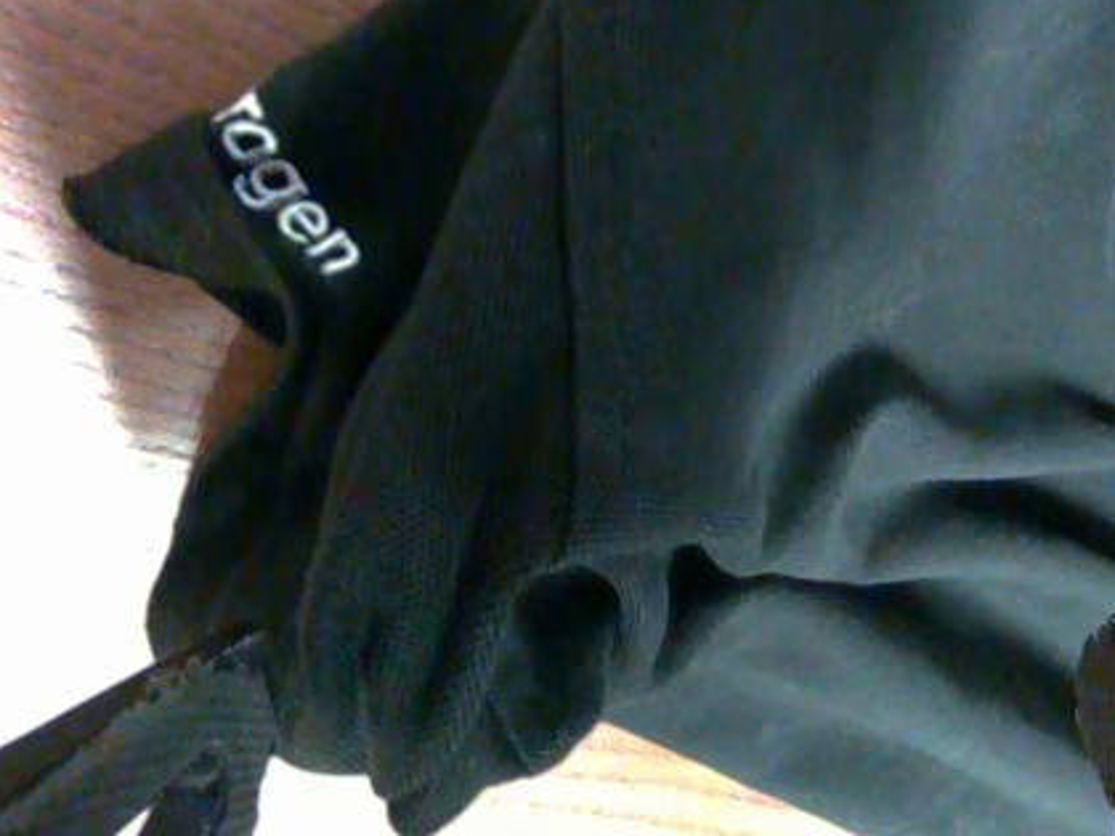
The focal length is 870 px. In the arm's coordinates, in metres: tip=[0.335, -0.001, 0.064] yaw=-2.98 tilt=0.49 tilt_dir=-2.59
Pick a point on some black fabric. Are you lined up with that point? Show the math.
Black fabric: at (850, 359)
Spot straight below the gripper: (579, 542)
Error right in the picture ≈ 0.067 m
Error up in the picture ≈ 0.012 m
Picture right, in the arm's axes = (cos(yaw), sin(yaw)) = (cos(-2.98), sin(-2.98)) = (-0.987, -0.161)
Picture up, in the arm's axes = (-sin(yaw), cos(yaw)) = (0.161, -0.987)
Move = error right × picture right + error up × picture up = 0.067 × (-0.987, -0.161) + 0.012 × (0.161, -0.987) = (-0.064, -0.023) m
New position = tip + move = (0.335, -0.001) + (-0.064, -0.023) = (0.271, -0.024) m
Length of the move = √((-0.064)² + (-0.023)²) = 0.068 m
Lined up (within 0.02 m)? 0.068 ≥ 0.02, so no
